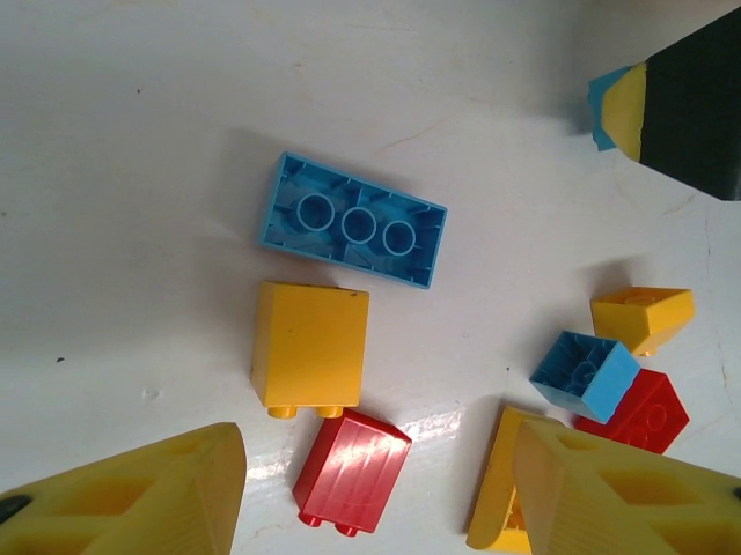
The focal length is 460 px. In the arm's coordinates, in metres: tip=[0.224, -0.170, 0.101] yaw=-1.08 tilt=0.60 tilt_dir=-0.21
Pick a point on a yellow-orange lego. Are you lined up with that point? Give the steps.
Yellow-orange lego: at (309, 334)
Where the gripper would land if lowered vertically: (308, 388)
Offset right in the picture ≈ 0.000 m
Offset up in the picture ≈ 0.017 m
Picture right, in the arm's axes = (cos(yaw), sin(yaw)) = (cos(-1.08), sin(-1.08)) = (0.471, -0.882)
Picture up, in the arm's axes = (-sin(yaw), cos(yaw)) = (0.882, 0.471)
Move = offset right × picture right + offset up × picture up = 0.000 × (0.471, -0.882) + 0.017 × (0.882, 0.471) = (0.015, 0.008) m
New position = tip + move = (0.224, -0.170) + (0.015, 0.008) = (0.239, -0.162) m
Length of the move = √(0.015² + 0.008²) = 0.017 m
Lined up (within 0.02 m)? 0.017 < 0.02, so yes
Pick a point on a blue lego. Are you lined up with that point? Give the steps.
Blue lego: at (340, 219)
Where the gripper would land if lowered vertically: (308, 388)
Offset right in the picture ≈ 0.014 m
Offset up in the picture ≈ 0.055 m
Picture right, in the arm's axes = (cos(yaw), sin(yaw)) = (cos(-1.08), sin(-1.08)) = (0.471, -0.882)
Picture up, in the arm's axes = (-sin(yaw), cos(yaw)) = (0.882, 0.471)
Move = offset right × picture right + offset up × picture up = 0.014 × (0.471, -0.882) + 0.055 × (0.882, 0.471) = (0.055, 0.014) m
New position = tip + move = (0.224, -0.170) + (0.055, 0.014) = (0.279, -0.156) m
Length of the move = √(0.055² + 0.014²) = 0.057 m
Lined up (within 0.02 m)? 0.057 ≥ 0.02, so no
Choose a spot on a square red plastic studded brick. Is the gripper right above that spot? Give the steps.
Square red plastic studded brick: at (353, 465)
Where the gripper would land if lowered vertically: (308, 388)
Offset right in the picture ≈ 0.021 m
Offset up in the picture ≈ -0.035 m
Picture right, in the arm's axes = (cos(yaw), sin(yaw)) = (cos(-1.08), sin(-1.08)) = (0.471, -0.882)
Picture up, in the arm's axes = (-sin(yaw), cos(yaw)) = (0.882, 0.471)
Move = offset right × picture right + offset up × picture up = 0.021 × (0.471, -0.882) + (-0.035) × (0.882, 0.471) = (-0.021, -0.035) m
New position = tip + move = (0.224, -0.170) + (-0.021, -0.035) = (0.203, -0.205) m
Length of the move = √((-0.021)² + (-0.035)²) = 0.041 m
Lined up (within 0.02 m)? 0.041 ≥ 0.02, so no
